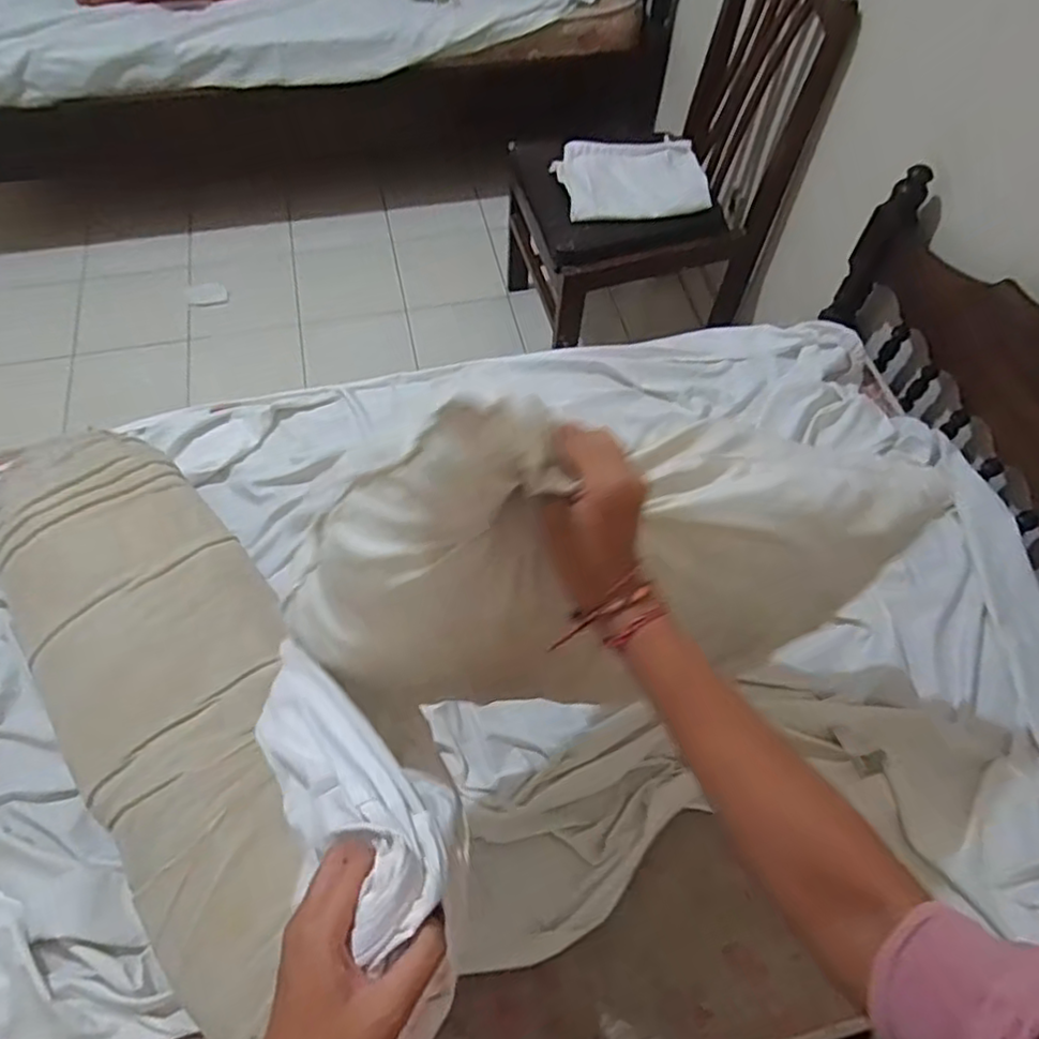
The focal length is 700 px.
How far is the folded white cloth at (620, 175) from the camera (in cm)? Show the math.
Edge pixels: (558, 182), (707, 177)
Real span ≈ 33.3 cm
Apparent span = sqrt((707 - 558)^2 + (182 - 177)^2) = 149 px
Depth = focal length * real span / apparent span = 700 * 33.3 / 149 = 156.4 cm
